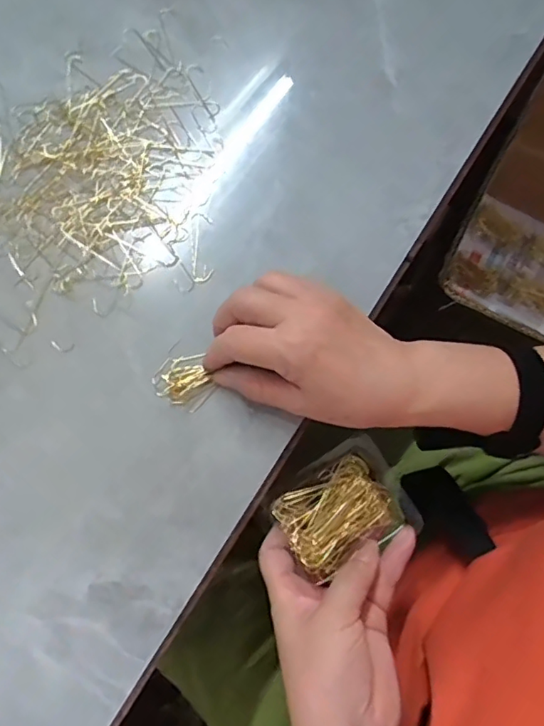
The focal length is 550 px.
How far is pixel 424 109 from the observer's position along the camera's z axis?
43.2 cm

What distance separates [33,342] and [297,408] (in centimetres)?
18.6

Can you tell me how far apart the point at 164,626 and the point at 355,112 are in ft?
1.263

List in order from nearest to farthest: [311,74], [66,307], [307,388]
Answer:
[307,388], [66,307], [311,74]

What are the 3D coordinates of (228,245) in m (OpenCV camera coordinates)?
(-0.032, -0.085, 0.397)

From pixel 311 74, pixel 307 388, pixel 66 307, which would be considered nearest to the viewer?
pixel 307 388

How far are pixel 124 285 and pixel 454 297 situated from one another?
274 mm

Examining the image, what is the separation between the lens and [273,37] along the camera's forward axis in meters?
0.446

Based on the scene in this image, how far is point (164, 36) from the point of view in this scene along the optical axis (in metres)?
0.457

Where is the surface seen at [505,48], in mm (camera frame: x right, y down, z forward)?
(195, -264, 461)

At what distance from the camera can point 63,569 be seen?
330 mm

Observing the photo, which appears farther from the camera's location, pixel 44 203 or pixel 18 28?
pixel 18 28

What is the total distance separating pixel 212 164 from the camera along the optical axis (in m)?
0.417

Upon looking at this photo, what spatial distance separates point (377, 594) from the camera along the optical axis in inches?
13.26

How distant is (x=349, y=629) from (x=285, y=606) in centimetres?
4.3

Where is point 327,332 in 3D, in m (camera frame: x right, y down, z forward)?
(0.033, -0.018, 0.319)

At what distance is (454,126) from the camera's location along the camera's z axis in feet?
1.413

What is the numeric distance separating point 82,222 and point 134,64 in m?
0.151

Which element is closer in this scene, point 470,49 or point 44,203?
point 44,203

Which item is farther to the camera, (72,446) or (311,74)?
(311,74)

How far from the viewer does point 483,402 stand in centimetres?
33.3

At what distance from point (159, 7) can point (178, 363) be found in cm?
32.0

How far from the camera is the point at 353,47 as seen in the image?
1.467 ft
